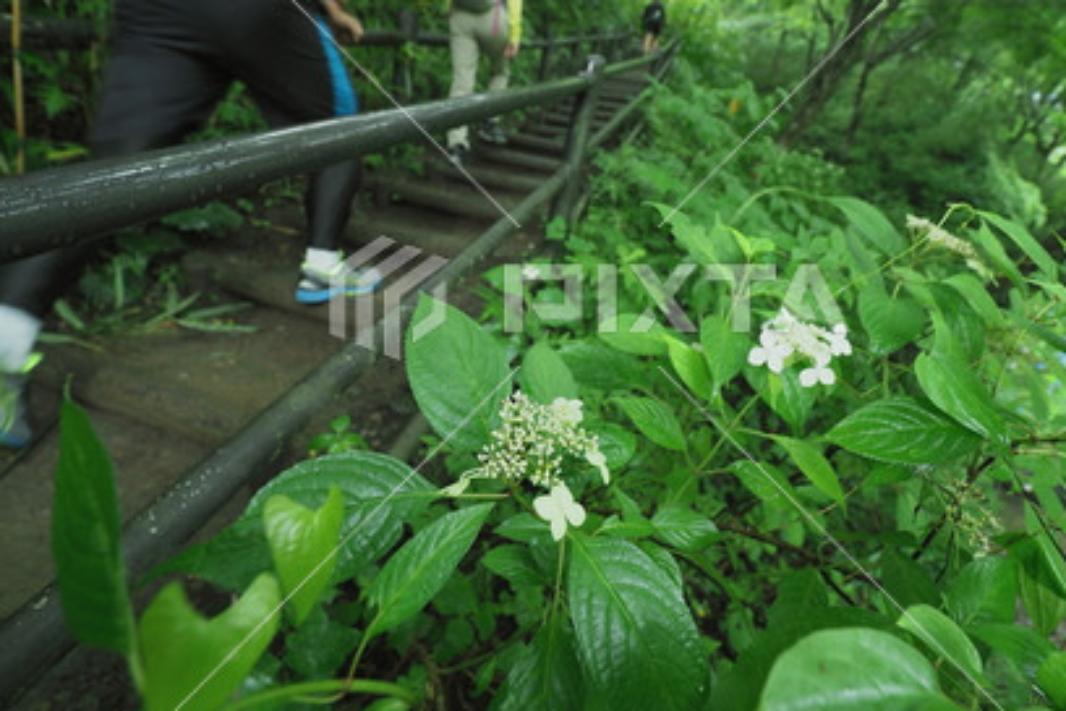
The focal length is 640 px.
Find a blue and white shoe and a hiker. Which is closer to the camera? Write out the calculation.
Blue and white shoe: at (335, 283), depth ≈ 215.2 cm
Hiker: at (484, 14), depth ≈ 353.6 cm
Compare the depths: 215.2 < 353.6
Answer: blue and white shoe
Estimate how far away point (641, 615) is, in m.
0.74
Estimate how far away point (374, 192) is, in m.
3.13
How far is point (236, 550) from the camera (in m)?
0.76
